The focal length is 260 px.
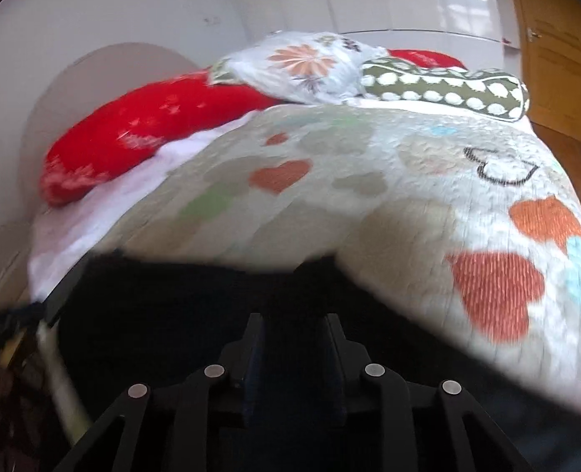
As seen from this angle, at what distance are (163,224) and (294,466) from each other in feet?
0.98

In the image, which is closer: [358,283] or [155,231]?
[358,283]

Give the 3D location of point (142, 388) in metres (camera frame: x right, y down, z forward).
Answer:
(-0.046, 0.046, 0.059)

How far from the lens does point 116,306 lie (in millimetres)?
207

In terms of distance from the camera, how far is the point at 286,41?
592 mm

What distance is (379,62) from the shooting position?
48.4 cm

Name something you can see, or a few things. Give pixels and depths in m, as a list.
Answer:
- floral pillow [307,65]: 0.571 m
- spotted green bolster [444,86]: 0.409 m
- dark cloth [187,315]: 0.189 m

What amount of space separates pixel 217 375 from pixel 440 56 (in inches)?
47.58

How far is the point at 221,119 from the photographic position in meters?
0.66

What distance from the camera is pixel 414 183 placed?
0.864ft

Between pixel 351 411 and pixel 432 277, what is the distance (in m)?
0.15

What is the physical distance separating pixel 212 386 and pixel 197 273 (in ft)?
0.55

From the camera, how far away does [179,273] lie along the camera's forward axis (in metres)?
0.23

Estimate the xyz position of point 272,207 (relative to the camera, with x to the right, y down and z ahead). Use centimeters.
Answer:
(-2.0, -3.2, 28.2)

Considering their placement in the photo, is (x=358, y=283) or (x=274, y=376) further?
(x=358, y=283)

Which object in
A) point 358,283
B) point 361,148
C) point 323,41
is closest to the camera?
point 358,283

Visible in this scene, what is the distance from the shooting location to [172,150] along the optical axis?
2.045ft

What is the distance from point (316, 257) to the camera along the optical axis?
215 mm
